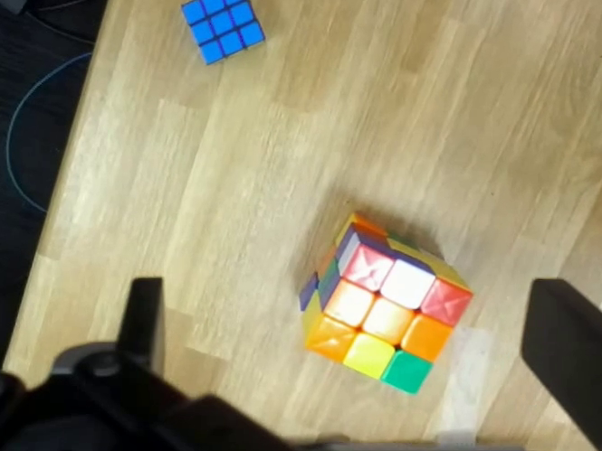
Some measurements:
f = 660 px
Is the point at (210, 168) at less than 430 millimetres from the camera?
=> yes
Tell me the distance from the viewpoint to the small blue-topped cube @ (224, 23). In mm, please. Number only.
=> 291
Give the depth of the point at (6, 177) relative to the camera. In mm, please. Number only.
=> 1102
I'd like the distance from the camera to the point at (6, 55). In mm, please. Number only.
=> 1050
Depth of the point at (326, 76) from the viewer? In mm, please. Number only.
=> 327
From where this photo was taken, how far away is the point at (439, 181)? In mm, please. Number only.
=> 341
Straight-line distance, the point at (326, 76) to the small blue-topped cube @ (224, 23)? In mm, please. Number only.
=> 60
